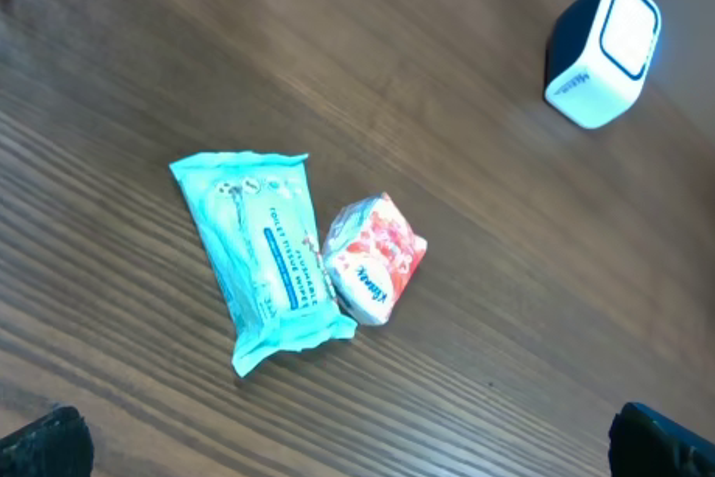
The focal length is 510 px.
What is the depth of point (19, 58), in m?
0.266
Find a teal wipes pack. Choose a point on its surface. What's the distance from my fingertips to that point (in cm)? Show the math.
Where the fingertips would meet: at (347, 434), depth ≈ 9.5 cm
Teal wipes pack: at (246, 190), depth ≈ 28.4 cm
Ahead = object depth - fingertip depth = 28.4 - 9.5 = 18.9 cm
Right of the fingertips ≈ -5.9 cm
Down from the fingertips ≈ -7.1 cm
Straight-line distance = √(ahead² + right² + down²) = √(18.9² + (-5.9)² + (-7.1)²) = 21.0 cm
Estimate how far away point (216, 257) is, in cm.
28.0
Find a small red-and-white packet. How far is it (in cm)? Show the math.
Location: (373, 247)
Edge pixels: (329, 234), (409, 278)
Span in the image = √((409 - 329)² + (278 - 234)²) = 91 px
True span ≈ 5.9 cm
Depth = focal length × true span / span in the image = 510 × 5.9 / 91 = 33.1 cm
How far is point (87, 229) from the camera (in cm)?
26.3
